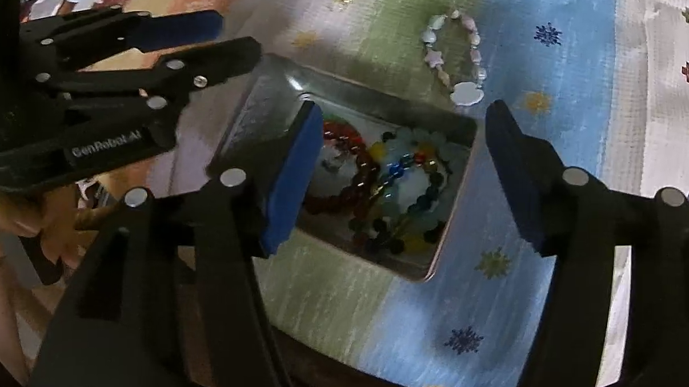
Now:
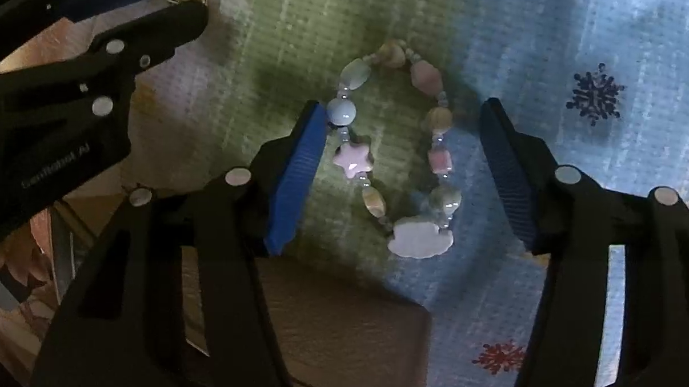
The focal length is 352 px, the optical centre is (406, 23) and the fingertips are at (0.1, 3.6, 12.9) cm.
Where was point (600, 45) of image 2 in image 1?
[547, 15]
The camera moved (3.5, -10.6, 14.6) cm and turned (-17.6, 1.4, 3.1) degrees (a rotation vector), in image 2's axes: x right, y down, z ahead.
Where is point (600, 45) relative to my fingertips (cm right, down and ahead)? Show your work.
Match in image 1: (547, 15)
Lens distortion: significant, but it mostly cancels in the depth
Corrected for the turn = (547, 15) rotated by (17.6, -1.4, -3.1) degrees = (541, -105)
Shift in y = -105 - 45 = -150 px
Pixels from centre = -105 - 23 = -128 px
Depth = (focal length * move down - pixels from centre * move ahead) / shift = (352 * (-10.6) - (-128) * 14.6) / (-150) = (-3731.2 - (-1868.8)) / (-150) = -1862.4 / (-150) = 12.4 cm
Right of the camera ≈ 7.7 cm
Down from the camera ≈ 0.9 cm
Offset = (right, down, depth) - fingertips = (7.7, 0.9, 12.4) - (0.1, 3.6, 12.9) = (7.6, -2.7, -0.5) cm
Between the fingers? no
